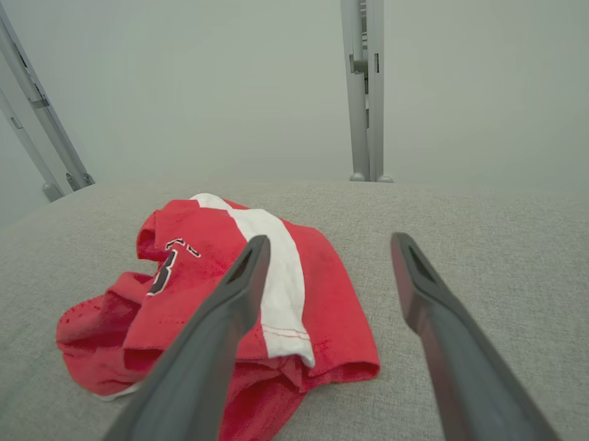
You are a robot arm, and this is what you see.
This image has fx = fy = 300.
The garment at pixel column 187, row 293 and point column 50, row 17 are 43.2 inches apart.
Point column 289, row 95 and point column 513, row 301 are 25.1 inches apart.
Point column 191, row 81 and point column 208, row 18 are 6.3 inches apart.
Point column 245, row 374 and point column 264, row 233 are 3.8 inches apart.
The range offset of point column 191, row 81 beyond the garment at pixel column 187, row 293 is 24.4 inches.
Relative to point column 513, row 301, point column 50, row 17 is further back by 25.3 inches.
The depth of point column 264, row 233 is 8.9 inches.
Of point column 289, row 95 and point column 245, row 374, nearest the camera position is point column 245, row 374.
